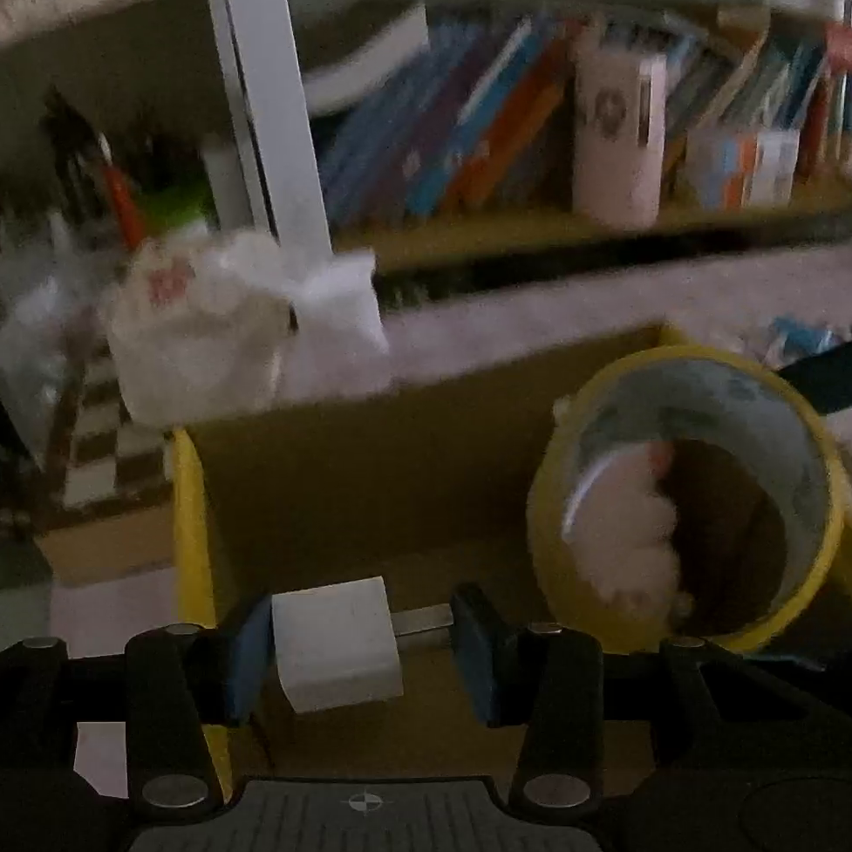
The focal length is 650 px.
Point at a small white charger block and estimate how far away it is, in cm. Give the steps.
Pixel: (334, 634)
Edges: (325, 586), (345, 704)
Apparent span = √((345 − 325)² + (704 − 586)²) = 120 px
Real span ≈ 2.8 cm
Distance from the camera = focal length × real span / apparent span = 650 × 2.8 / 120 = 15.2 cm
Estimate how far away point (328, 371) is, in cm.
49.3
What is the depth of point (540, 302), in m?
0.538
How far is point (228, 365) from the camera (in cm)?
34.1
